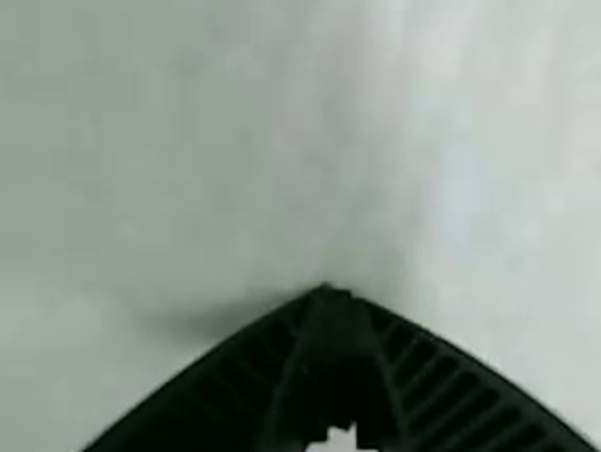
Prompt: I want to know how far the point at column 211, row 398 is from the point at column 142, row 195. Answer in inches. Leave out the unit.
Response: 1.3

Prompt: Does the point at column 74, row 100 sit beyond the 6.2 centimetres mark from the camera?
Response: Yes.

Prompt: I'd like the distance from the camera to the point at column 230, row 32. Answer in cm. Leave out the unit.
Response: 12.0

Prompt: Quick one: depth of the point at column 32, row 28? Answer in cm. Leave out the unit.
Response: 12.2

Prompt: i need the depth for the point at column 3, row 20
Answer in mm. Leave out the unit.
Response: 122

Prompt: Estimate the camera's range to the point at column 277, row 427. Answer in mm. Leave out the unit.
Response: 105

